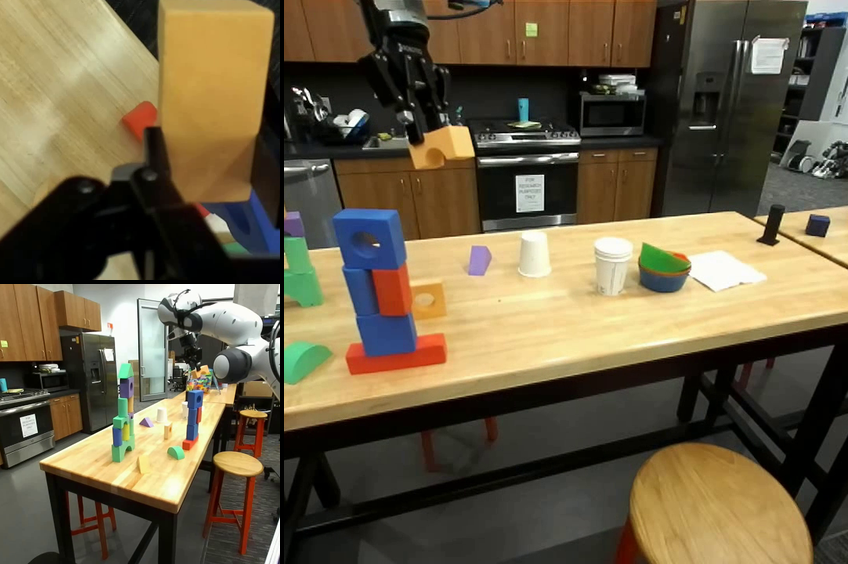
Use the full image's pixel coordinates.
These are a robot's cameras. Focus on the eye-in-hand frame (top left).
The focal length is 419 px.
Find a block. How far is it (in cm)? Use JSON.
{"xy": [215, 91], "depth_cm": 15.8}
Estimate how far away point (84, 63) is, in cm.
51.2
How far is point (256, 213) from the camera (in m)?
0.264
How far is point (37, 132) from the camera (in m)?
0.508
